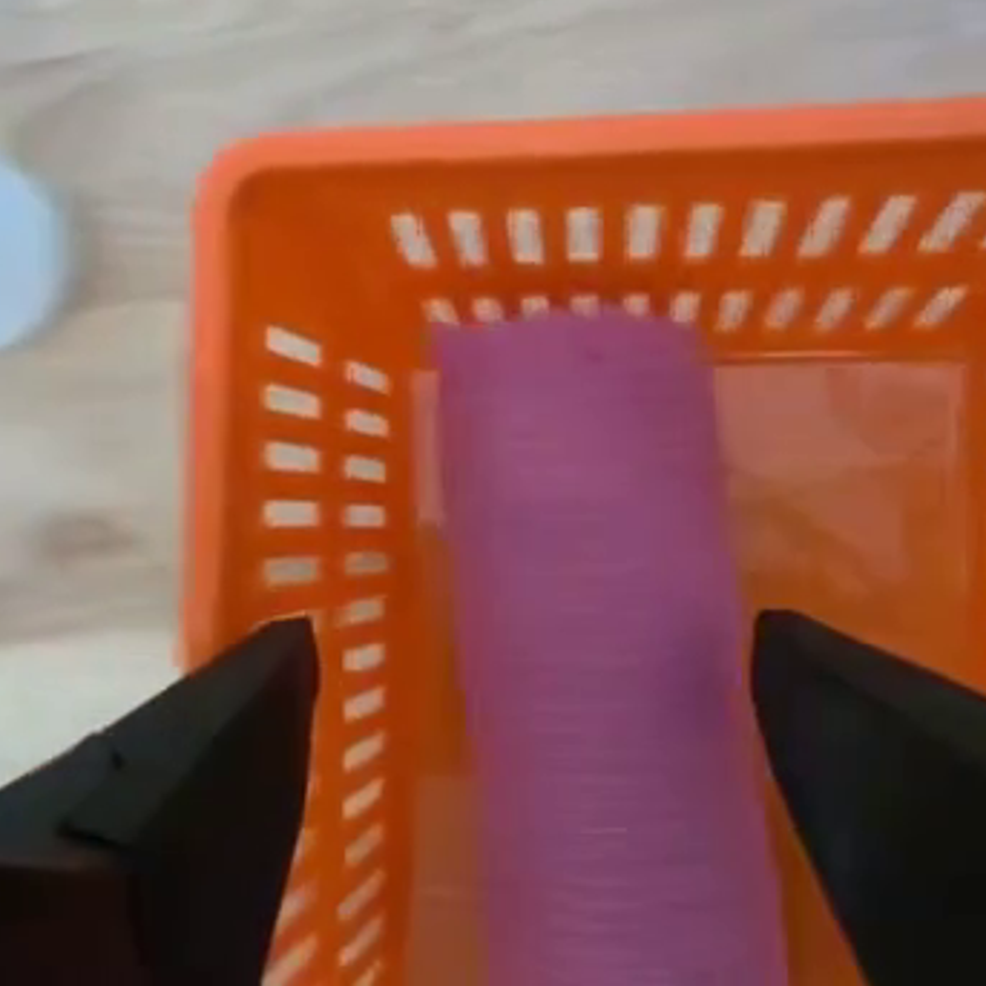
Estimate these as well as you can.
gap fingertips the pink cylinder located at [602, 616]: 24 mm
